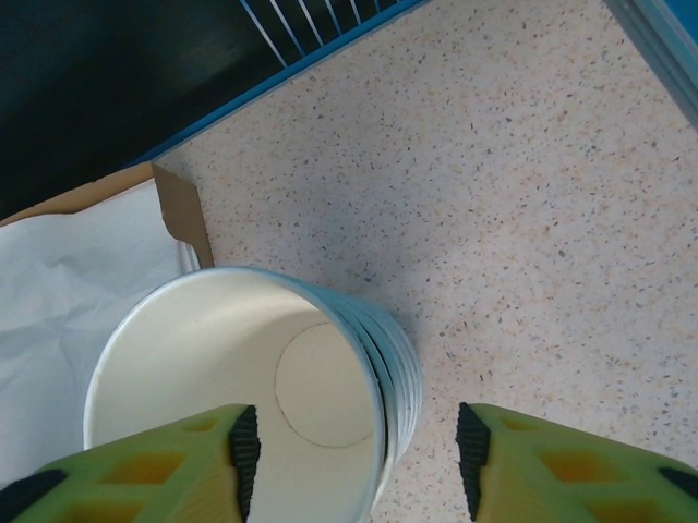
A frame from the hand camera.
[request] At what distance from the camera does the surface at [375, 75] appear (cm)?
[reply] That's 34.3 centimetres.
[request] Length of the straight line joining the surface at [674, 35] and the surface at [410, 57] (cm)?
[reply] 18.5 centimetres
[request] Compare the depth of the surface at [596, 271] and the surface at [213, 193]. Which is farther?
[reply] The surface at [213, 193], it's more distant.
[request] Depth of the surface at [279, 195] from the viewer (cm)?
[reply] Its depth is about 34.8 centimetres.
